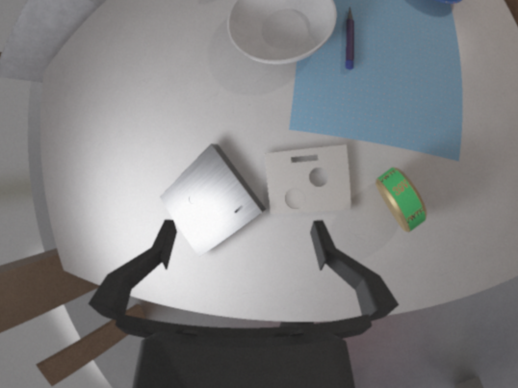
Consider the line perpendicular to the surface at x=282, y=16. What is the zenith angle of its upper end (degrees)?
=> 0 deg
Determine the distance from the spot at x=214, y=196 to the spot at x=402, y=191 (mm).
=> 278 millimetres
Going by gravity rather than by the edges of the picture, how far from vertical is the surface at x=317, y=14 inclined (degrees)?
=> 56 deg
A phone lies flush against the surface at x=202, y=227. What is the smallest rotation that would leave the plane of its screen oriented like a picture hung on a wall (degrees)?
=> 90 deg
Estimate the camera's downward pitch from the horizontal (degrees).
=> 70 deg
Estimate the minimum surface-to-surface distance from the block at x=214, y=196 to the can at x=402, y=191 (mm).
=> 171 millimetres
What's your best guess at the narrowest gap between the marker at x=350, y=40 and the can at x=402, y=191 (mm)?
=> 154 millimetres
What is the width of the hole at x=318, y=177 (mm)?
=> 29 millimetres
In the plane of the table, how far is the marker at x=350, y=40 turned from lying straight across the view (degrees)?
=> 82 deg
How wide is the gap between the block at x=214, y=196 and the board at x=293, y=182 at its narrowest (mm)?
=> 9 millimetres
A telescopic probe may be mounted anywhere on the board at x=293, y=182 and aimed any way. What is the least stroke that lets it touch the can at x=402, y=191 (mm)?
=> 38 millimetres
